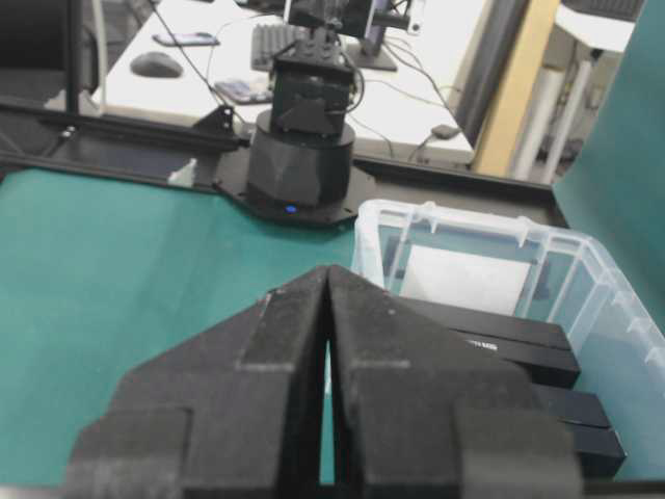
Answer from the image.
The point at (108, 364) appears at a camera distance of 462 millimetres.
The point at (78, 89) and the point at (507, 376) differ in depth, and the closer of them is the point at (507, 376).
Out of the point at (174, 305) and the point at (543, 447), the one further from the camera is the point at (174, 305).
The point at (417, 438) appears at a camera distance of 78 millimetres.
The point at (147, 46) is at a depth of 1156 millimetres.
